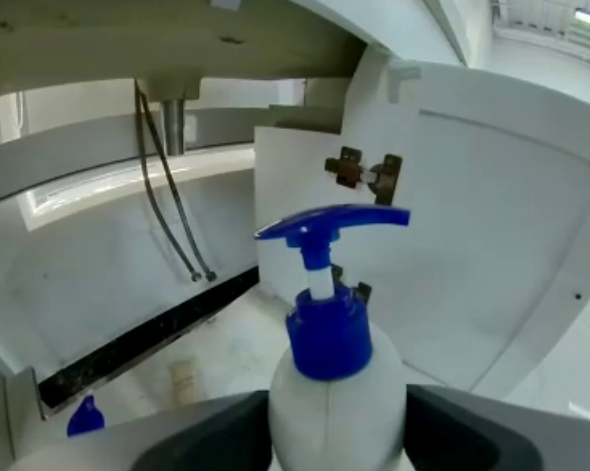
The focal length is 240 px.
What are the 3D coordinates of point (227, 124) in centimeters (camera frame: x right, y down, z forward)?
(-16.2, -26.1, 56.1)

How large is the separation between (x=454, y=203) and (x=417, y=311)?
0.504 ft

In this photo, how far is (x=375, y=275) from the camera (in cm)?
31.6

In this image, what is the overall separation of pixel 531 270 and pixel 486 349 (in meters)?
0.12

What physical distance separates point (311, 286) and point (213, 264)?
686 mm

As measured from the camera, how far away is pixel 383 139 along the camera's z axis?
0.841ft

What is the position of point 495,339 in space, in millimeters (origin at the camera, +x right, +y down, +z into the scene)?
(245, 125, 218)

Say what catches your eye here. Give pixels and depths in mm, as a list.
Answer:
- cabinet door (513,243): 189 mm
- white pump bottle (335,397): 65 mm

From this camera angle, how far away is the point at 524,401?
1.351 ft

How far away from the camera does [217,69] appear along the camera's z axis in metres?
0.32

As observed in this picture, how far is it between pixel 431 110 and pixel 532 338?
0.28m

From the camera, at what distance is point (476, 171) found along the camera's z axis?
0.657 ft

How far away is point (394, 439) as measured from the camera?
5.9 centimetres

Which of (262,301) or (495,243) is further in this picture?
(262,301)

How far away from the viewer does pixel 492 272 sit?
0.21 m

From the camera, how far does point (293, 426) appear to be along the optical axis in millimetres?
64

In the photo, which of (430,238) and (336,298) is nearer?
(336,298)

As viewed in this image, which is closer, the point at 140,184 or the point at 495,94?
the point at 495,94
